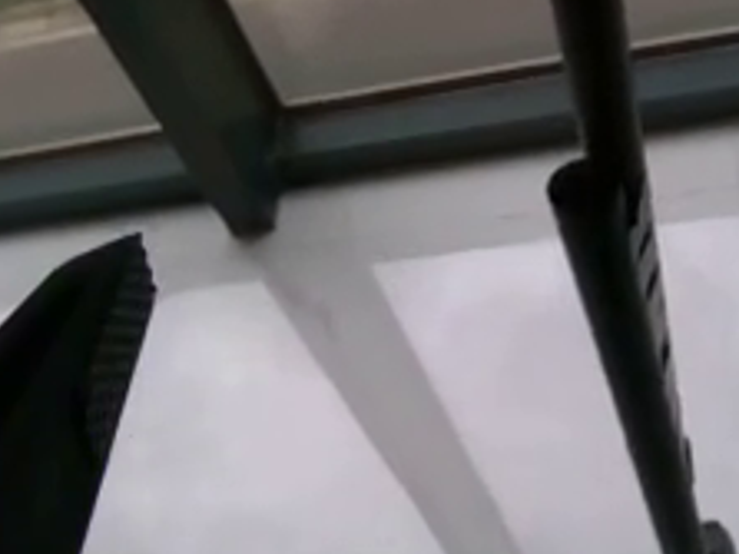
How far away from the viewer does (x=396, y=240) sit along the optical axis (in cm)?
136.2

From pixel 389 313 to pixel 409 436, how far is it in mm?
170

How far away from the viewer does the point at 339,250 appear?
4.525 feet

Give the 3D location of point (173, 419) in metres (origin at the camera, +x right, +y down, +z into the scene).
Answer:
(-0.228, 0.171, 1.308)

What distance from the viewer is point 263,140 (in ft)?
4.67

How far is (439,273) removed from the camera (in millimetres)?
1312

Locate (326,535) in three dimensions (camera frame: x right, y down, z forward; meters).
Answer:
(-0.043, 0.278, 1.160)

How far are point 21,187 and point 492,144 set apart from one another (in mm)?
657

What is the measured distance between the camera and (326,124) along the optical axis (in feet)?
4.72

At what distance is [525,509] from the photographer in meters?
1.11

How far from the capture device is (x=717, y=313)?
1164mm

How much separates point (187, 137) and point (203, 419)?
1.107 feet

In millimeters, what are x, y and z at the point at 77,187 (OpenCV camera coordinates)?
(-390, -120, 1512)

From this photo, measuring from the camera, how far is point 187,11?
1263 mm

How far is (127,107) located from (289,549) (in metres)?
0.67

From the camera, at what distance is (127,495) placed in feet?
4.12

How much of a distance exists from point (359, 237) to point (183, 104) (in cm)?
27.0

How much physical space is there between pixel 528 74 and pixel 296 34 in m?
0.30
